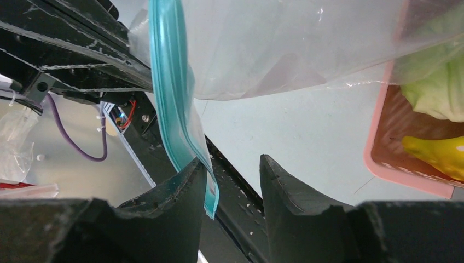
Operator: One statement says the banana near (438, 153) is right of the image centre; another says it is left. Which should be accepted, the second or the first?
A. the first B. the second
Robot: A
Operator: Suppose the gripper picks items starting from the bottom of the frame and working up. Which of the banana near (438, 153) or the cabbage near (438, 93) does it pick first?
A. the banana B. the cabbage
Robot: A
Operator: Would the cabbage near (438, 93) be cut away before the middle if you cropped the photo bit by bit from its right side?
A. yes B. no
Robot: A
